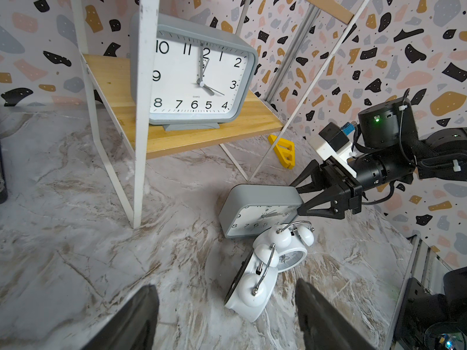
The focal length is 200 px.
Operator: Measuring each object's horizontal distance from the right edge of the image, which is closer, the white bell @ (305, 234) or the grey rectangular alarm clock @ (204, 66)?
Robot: the white bell
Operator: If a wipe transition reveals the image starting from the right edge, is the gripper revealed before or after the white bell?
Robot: after
